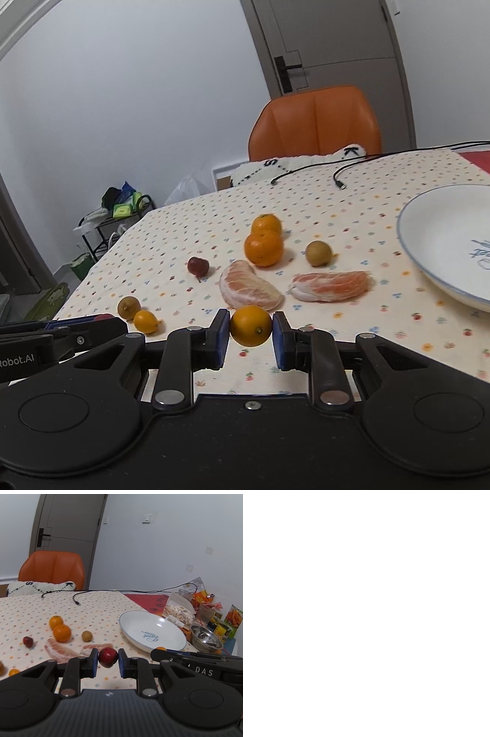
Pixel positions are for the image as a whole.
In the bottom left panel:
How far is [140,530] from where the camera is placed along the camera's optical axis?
3.788ft

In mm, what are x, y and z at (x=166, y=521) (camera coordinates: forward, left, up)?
(931, -397, 786)

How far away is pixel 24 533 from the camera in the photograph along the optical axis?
109.5 cm

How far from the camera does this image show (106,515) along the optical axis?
150.2 centimetres

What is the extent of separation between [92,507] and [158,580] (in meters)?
1.374

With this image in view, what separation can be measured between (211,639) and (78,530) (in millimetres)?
1815

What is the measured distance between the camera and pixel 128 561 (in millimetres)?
1341

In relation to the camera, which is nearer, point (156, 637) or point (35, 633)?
point (35, 633)

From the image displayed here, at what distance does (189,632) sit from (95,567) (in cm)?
163.0

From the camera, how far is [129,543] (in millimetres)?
1303

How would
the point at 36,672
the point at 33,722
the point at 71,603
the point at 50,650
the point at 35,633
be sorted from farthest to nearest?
the point at 71,603 > the point at 35,633 > the point at 50,650 > the point at 36,672 > the point at 33,722

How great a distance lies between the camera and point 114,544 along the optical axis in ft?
4.818

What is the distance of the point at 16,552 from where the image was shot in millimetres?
1144

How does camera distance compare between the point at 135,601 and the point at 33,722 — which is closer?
the point at 33,722

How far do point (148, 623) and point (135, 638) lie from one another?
96 millimetres

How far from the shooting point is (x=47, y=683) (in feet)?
0.217

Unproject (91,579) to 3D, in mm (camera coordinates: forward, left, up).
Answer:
(1922, 419, 518)
